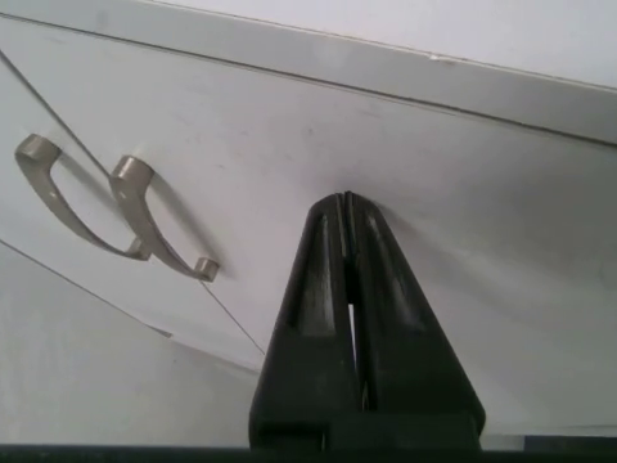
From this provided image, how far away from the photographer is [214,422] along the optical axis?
0.865 m

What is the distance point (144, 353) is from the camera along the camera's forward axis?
92.7 cm

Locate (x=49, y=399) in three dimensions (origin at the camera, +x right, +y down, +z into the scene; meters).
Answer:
(-0.560, 0.363, 0.904)

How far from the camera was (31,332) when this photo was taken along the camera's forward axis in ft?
3.157

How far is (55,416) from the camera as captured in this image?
0.892 meters

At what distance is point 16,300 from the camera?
0.996 meters

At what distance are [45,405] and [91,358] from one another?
0.426 ft

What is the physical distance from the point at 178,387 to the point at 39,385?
1.023 feet

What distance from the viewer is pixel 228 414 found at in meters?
0.868

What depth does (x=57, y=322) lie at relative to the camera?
967 millimetres

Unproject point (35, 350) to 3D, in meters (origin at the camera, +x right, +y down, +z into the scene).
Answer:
(-0.618, 0.269, 0.946)

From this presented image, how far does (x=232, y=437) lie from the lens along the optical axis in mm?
848

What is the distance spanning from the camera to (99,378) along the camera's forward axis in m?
0.914

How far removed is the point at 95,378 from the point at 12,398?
7.29 inches

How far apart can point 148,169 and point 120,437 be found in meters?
0.892

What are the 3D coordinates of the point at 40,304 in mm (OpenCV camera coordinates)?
(-632, 171, 987)

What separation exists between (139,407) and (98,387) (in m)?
0.104
